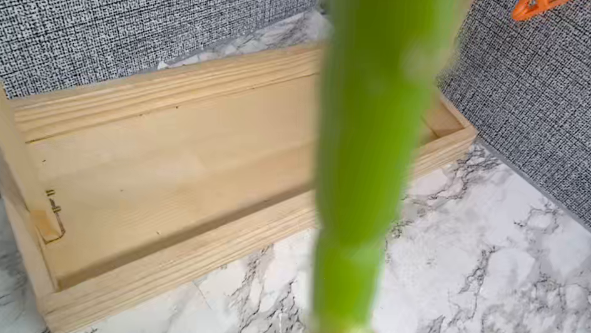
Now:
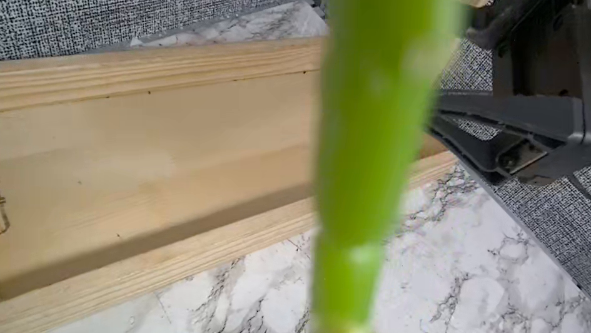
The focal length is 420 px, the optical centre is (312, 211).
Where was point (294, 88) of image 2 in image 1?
[307, 90]
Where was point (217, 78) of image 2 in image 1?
[237, 87]
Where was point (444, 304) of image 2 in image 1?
[473, 276]
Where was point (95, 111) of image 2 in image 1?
[130, 128]
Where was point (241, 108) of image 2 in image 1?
[261, 112]
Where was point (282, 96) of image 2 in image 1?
[298, 98]
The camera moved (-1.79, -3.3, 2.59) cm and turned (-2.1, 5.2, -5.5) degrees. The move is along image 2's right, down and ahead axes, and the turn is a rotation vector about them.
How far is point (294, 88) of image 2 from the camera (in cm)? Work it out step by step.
Match in image 1: (307, 90)
Lens distortion: small, but non-square pixels can throw off triangulation
Estimated depth: about 58.9 cm
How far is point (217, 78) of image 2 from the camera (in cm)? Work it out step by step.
Match in image 1: (237, 87)
Lens distortion: small, but non-square pixels can throw off triangulation
Estimated depth: about 53.4 cm
